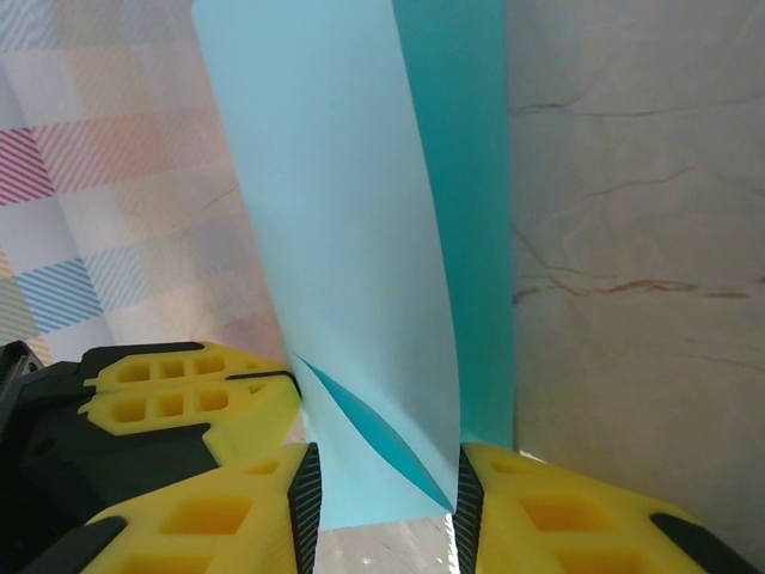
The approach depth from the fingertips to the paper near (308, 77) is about 3.8 cm.
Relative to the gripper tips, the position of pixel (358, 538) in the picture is lower.
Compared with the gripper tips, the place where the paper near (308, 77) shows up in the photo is higher.
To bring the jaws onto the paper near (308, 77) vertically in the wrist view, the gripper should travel 6.9 cm up.
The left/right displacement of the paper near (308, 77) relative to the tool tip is 1.6 cm to the left.
